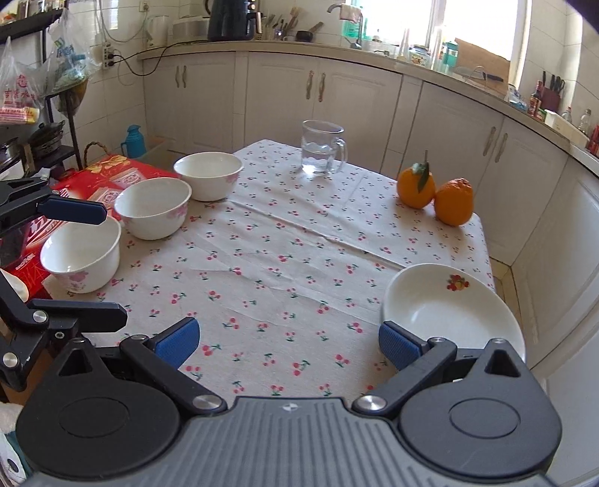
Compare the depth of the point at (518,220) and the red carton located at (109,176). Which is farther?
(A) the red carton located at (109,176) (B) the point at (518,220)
B
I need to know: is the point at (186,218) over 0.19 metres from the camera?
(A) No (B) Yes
B
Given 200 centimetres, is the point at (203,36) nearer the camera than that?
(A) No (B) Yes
B
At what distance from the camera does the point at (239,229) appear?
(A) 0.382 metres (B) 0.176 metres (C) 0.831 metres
A
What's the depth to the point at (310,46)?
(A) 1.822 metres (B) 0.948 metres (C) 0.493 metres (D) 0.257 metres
B
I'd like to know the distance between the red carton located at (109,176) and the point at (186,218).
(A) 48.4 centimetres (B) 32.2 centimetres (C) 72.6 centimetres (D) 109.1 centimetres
B
